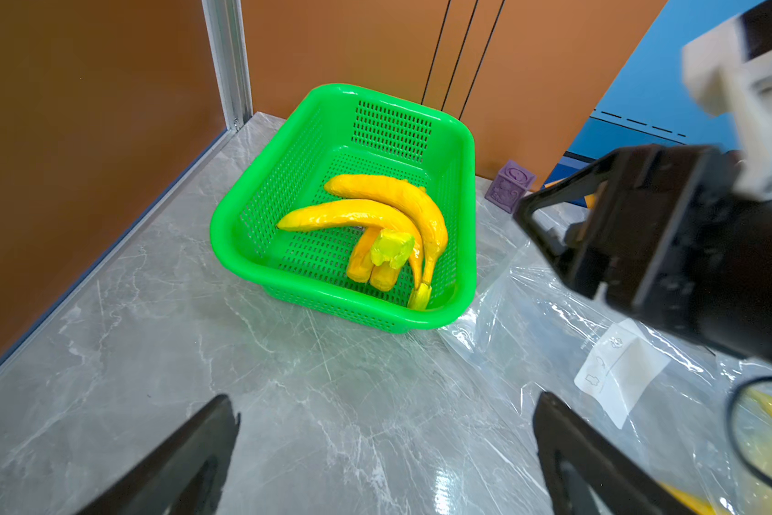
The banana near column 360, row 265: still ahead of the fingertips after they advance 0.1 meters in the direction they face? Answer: yep
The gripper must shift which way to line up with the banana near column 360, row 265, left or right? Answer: Easy: left.
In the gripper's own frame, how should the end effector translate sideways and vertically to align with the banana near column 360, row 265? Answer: Shift 0.029 meters left and 0.093 meters down.
